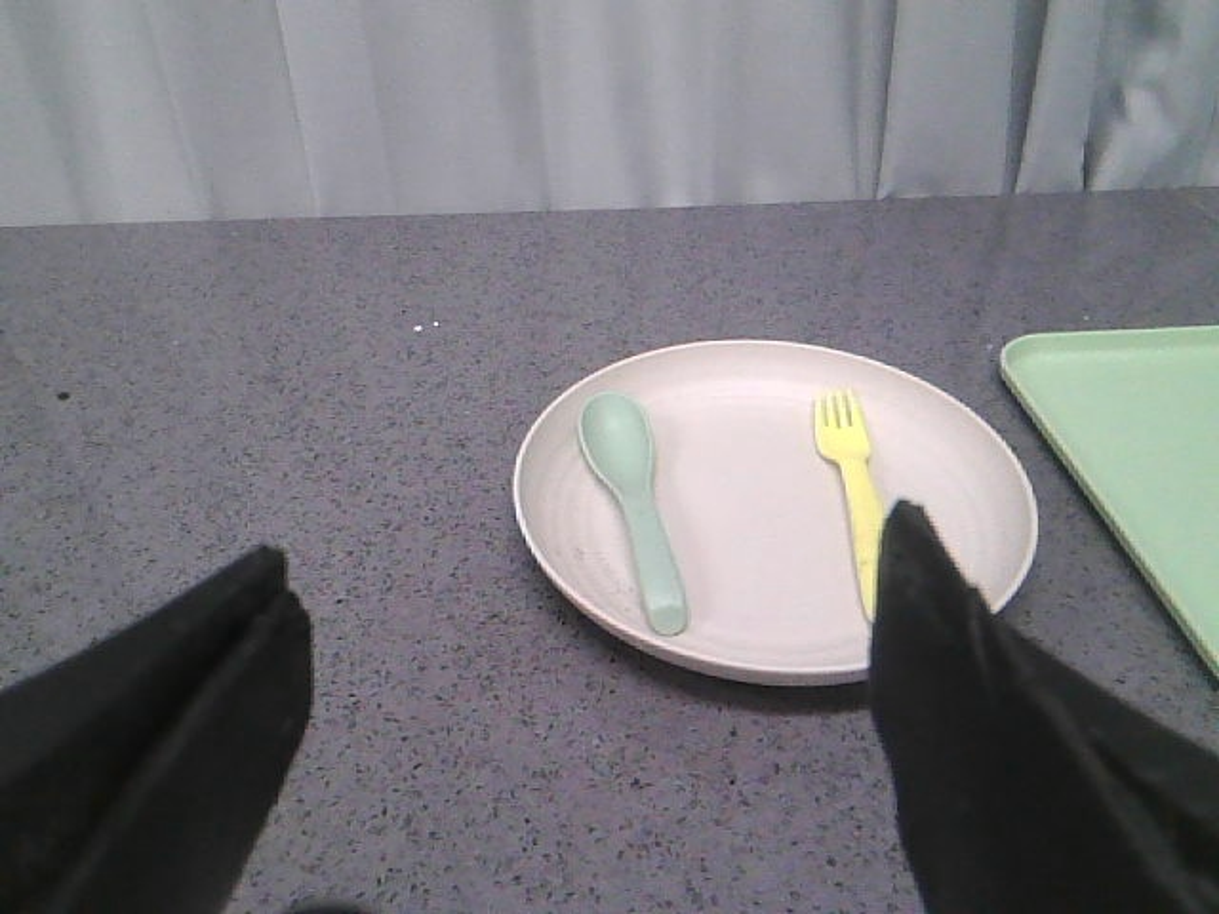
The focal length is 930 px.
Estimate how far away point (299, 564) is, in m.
0.417
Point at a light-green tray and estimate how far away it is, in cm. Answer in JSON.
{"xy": [1124, 400], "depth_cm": 49.8}
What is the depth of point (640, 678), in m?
0.362
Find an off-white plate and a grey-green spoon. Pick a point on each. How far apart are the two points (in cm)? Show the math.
Off-white plate: pixel (747, 494), depth ≈ 44.7 cm
Grey-green spoon: pixel (616, 437), depth ≈ 45.6 cm
Offset across the image ≈ 6.9 cm
Depth offset = 45.6 − 44.7 = 0.9 cm
Total distance = √(offset across the image² + depth offset²) = √(6.9² + 0.9²) = 7.0 cm
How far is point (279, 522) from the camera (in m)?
0.442
